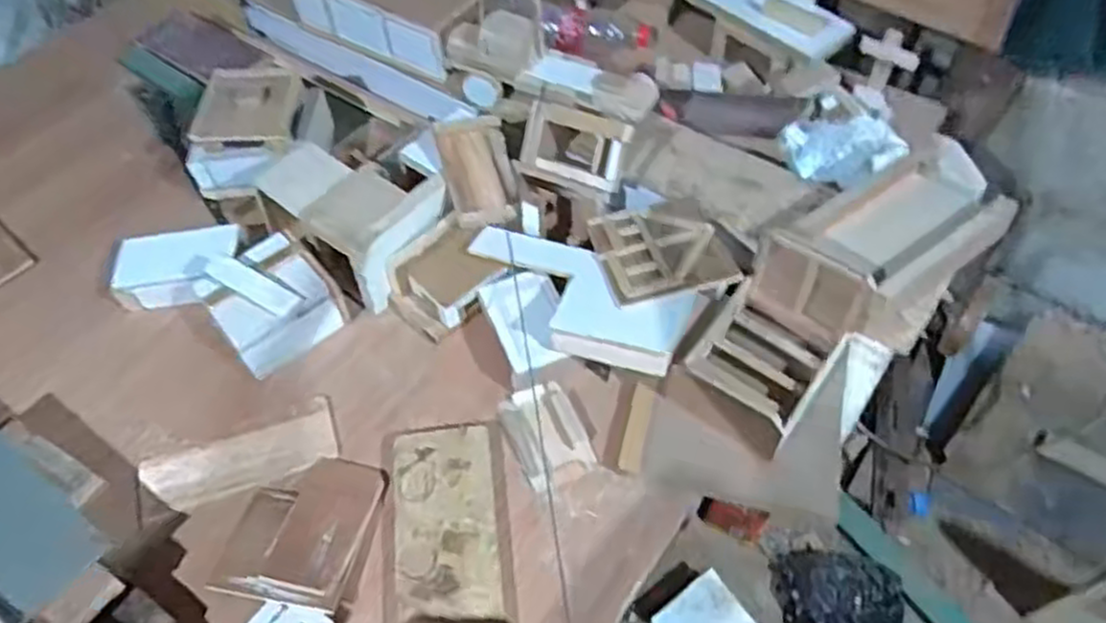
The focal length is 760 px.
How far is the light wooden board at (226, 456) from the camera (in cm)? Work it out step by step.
Edge pixels: (146, 489), (334, 420)
Real size ≈ 20.1 cm
Size in pixels = √((334 − 146)² + (489 − 420)²) = 200 px
Depth = focal length × real size ÷ size in pixels = 760 × 20.1 ÷ 200 = 76.4 cm
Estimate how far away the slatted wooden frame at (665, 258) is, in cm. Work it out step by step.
Edge pixels: (603, 273), (728, 246)
Real size ≈ 13.6 cm
Size in pixels = √((728 − 603)² + (273 − 246)²) = 128 px
Depth = focal length × real size ÷ size in pixels = 760 × 13.6 ÷ 128 = 80.8 cm
